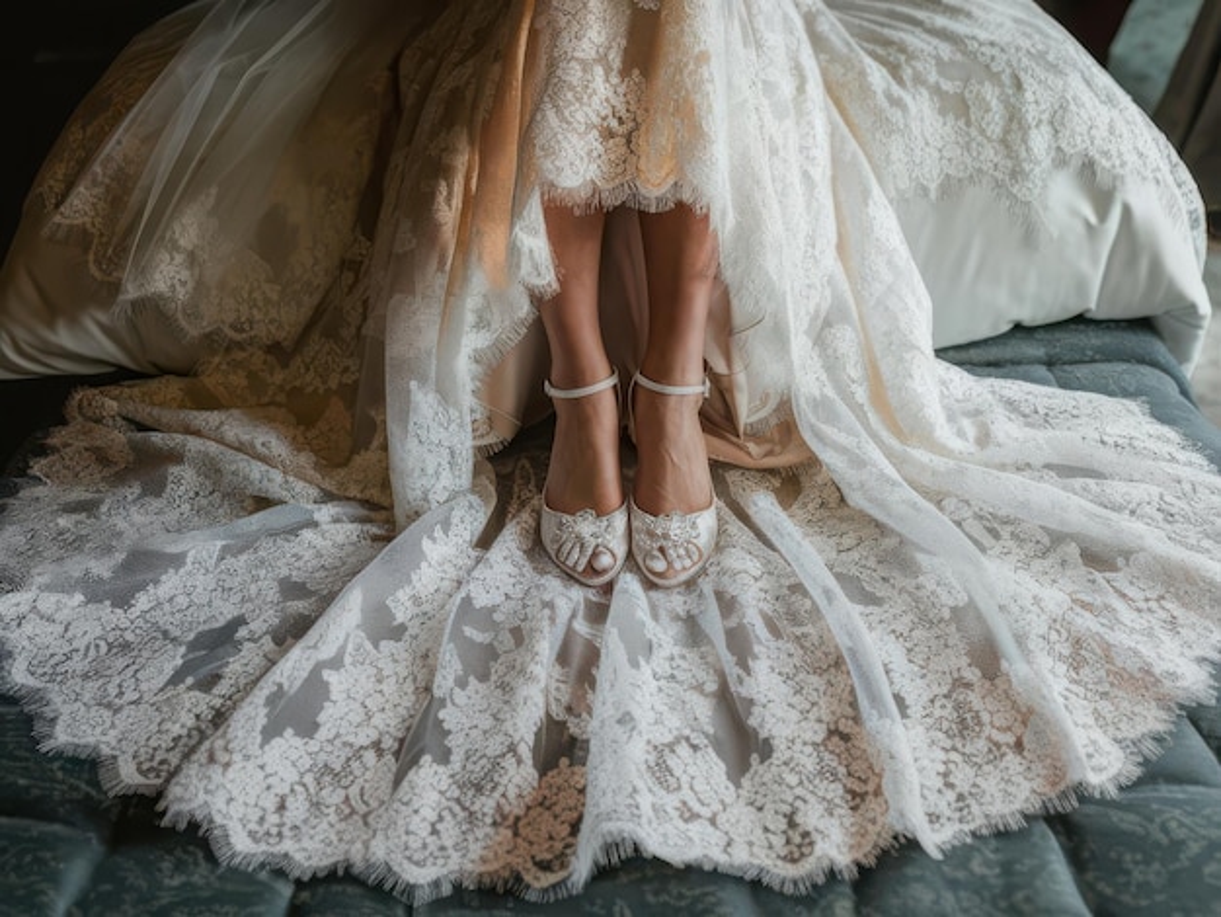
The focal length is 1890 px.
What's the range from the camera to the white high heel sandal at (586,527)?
1.87 metres

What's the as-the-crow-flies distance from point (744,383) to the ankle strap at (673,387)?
0.10 metres

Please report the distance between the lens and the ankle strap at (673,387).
1.90 metres

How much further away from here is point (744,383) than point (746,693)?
0.26 metres

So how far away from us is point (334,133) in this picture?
2.08 metres

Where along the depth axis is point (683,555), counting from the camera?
1.86 metres

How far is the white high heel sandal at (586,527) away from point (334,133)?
0.55 metres

